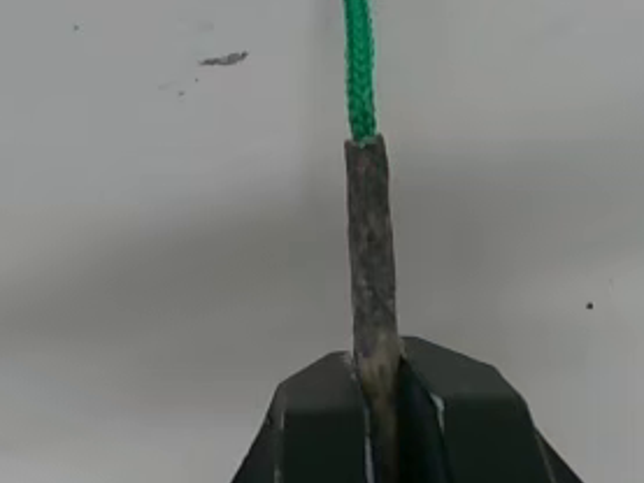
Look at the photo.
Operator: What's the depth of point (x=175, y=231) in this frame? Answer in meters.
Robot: 0.117 meters
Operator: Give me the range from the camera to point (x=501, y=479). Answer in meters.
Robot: 0.069 meters
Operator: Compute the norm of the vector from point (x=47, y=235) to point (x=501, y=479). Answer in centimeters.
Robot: 6.9 centimeters
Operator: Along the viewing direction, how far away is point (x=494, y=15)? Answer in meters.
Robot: 0.125 meters
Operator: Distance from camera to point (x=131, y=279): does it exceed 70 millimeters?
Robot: yes
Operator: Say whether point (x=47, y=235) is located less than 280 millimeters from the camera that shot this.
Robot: yes
